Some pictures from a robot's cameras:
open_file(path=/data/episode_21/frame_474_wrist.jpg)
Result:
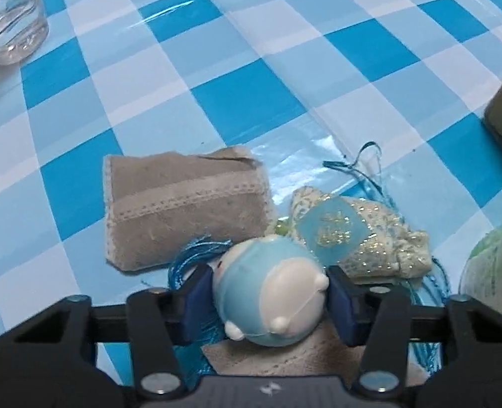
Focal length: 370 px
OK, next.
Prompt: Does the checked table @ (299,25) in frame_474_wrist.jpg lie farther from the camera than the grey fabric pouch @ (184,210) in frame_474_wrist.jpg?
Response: yes

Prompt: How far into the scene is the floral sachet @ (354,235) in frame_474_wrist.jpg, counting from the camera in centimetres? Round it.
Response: 17 cm from the camera.

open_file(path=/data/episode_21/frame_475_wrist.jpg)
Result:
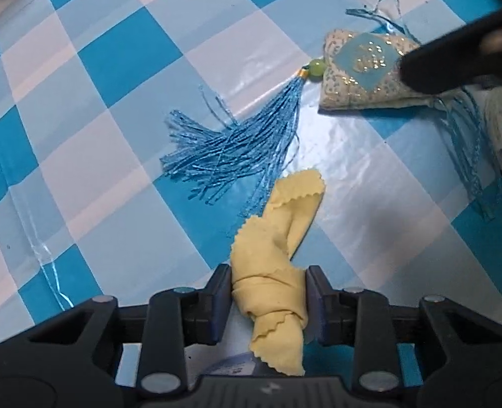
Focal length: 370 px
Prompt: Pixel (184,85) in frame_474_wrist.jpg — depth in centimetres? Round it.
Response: Roughly 24 cm.

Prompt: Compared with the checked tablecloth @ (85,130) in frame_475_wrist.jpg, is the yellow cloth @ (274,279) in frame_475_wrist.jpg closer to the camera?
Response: yes

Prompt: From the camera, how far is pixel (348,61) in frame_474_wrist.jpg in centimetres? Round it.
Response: Depth: 25 cm.

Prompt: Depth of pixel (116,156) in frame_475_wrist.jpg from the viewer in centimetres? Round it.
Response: That's 20 cm.

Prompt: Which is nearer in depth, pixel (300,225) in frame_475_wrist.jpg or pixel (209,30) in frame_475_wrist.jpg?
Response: It's pixel (300,225) in frame_475_wrist.jpg.

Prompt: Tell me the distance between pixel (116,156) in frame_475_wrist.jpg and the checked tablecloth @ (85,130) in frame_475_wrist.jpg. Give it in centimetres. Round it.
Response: My estimate is 3 cm.

